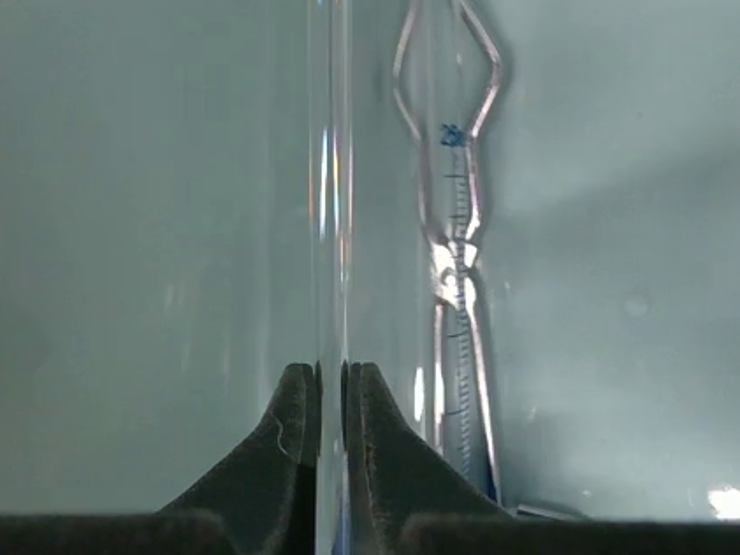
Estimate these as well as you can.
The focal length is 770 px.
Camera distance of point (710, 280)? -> Maybe 7.7 in.
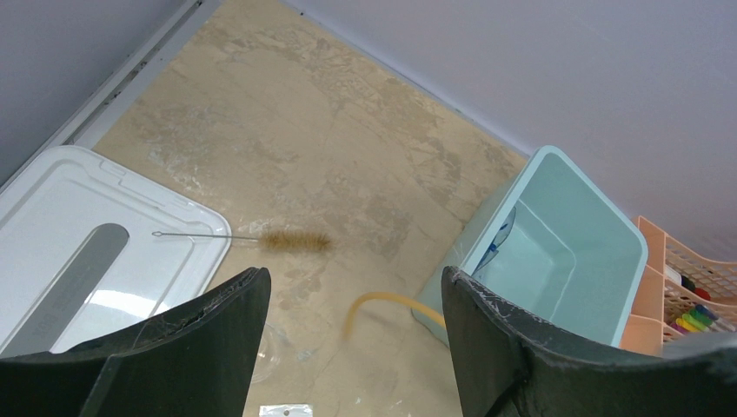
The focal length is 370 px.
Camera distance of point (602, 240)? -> Maybe 21.5 in.
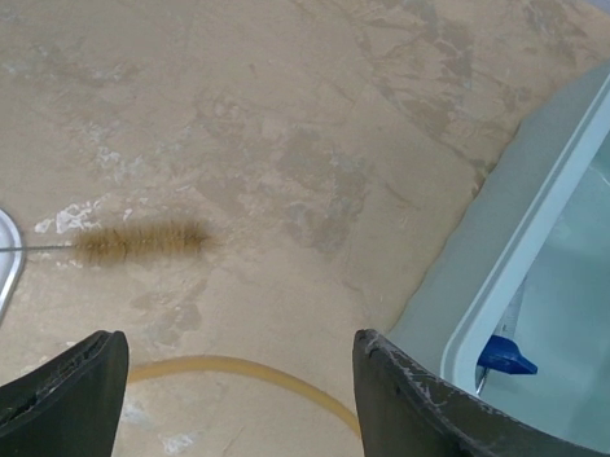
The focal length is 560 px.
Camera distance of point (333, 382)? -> Maybe 15.6 in.
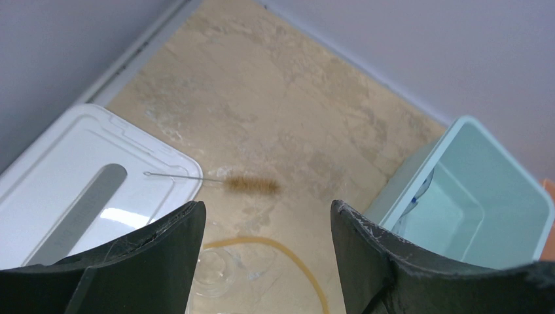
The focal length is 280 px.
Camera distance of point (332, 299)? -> Maybe 17.4 in.
